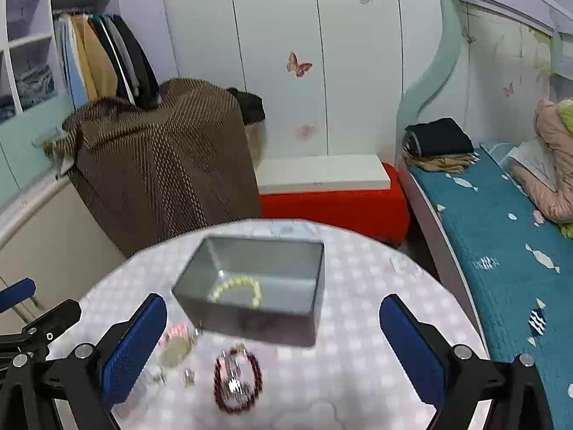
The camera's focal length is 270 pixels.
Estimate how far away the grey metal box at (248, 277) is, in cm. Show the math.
Actual size: about 11.1 cm
Opposite edges: (243, 337), (252, 237)
Size in pixels = sqrt((252 - 243)^2 + (337 - 237)^2) = 100 px
Distance from the camera = focal length * actual size / size in pixels = 270 * 11.1 / 100 = 30.0 cm
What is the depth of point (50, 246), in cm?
63.5
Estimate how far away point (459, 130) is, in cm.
94.8
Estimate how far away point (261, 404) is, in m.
0.205
